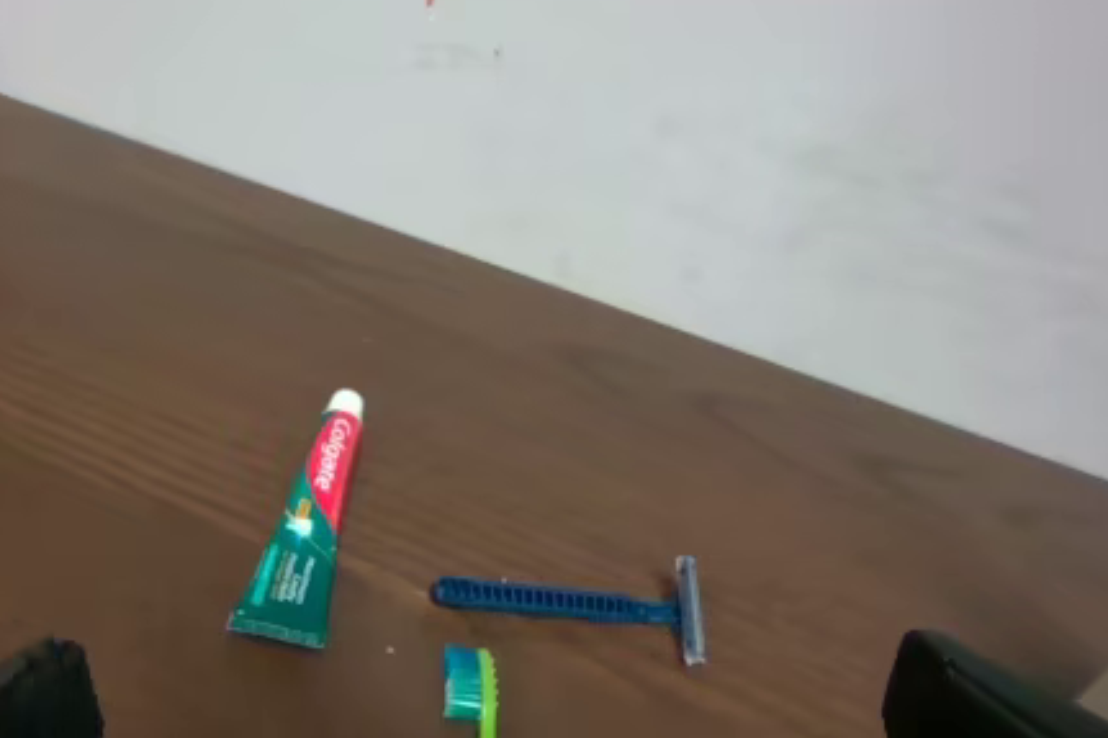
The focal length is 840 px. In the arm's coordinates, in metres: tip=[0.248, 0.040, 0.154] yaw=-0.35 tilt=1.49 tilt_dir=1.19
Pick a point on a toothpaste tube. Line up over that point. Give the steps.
Toothpaste tube: pixel (278, 613)
Going straight down, the gripper lands: below the image
Offset right in the image ≈ -0.026 m
Offset up in the image ≈ 0.146 m
Image right, in the arm's axes = (cos(yaw), sin(yaw)) = (cos(-0.35), sin(-0.35)) = (0.939, -0.343)
Image up, in the arm's axes = (-sin(yaw), cos(yaw)) = (0.343, 0.939)
Move = offset right · image right + offset up · image up = -0.026 · (0.939, -0.343) + 0.146 · (0.343, 0.939) = (0.026, 0.146) m
Target = tip + move = (0.248, 0.040) + (0.026, 0.146) = (0.274, 0.186) m
Distance to move = √(0.026² + 0.146²) = 0.148 m
Lined up to begin with (within 0.02 m)? 0.148 ≥ 0.02, so no
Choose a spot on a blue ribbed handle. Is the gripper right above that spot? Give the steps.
Blue ribbed handle: pixel (456, 590)
Going straight down, the gripper lands: below the image
Offset right in the image ≈ 0.041 m
Offset up in the image ≈ 0.178 m
Image right, in the arm's axes = (cos(yaw), sin(yaw)) = (cos(-0.35), sin(-0.35)) = (0.939, -0.343)
Image up, in the arm's axes = (-sin(yaw), cos(yaw)) = (0.343, 0.939)
Move = offset right · image right + offset up · image up = 0.041 · (0.939, -0.343) + 0.178 · (0.343, 0.939) = (0.100, 0.153) m
Target = tip + move = (0.248, 0.040) + (0.100, 0.153) = (0.348, 0.193) m
Distance to move = √(0.100² + 0.153²) = 0.183 m
Lined up (within 0.02 m)? 0.183 ≥ 0.02, so no
